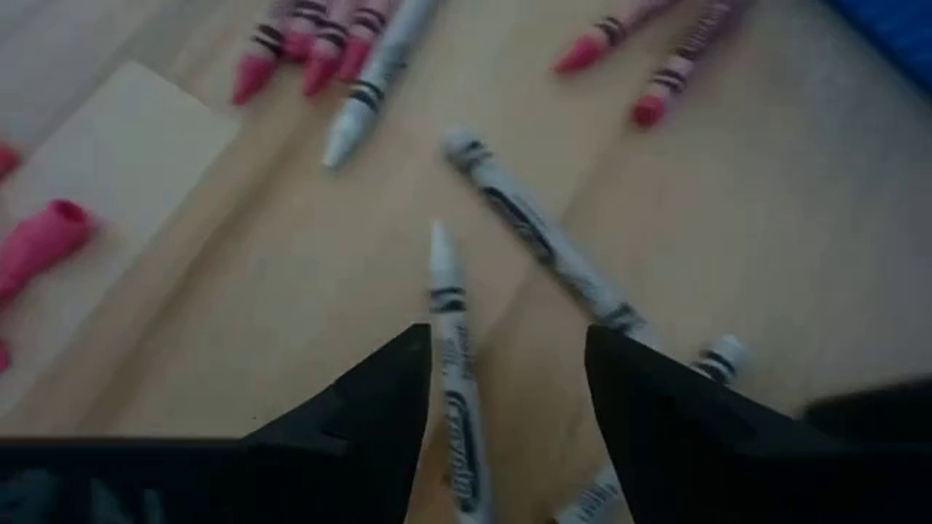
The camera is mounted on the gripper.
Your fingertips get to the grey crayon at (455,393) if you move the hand 14 mm to the left, 18 mm down and 8 mm forward.
